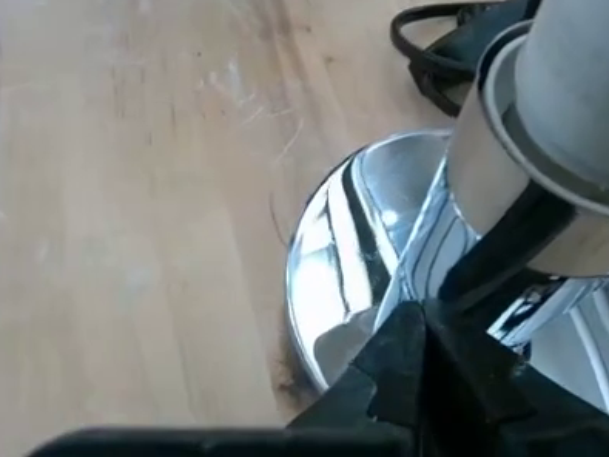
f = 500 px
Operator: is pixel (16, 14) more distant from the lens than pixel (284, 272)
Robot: Yes
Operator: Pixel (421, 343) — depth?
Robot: I'd estimate 8.3 cm.
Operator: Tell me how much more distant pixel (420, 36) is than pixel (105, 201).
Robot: 4.0 cm, approximately.
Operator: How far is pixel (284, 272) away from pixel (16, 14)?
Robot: About 13.7 cm, straight-line.
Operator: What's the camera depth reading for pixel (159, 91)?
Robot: The camera is 17.6 cm from pixel (159, 91).
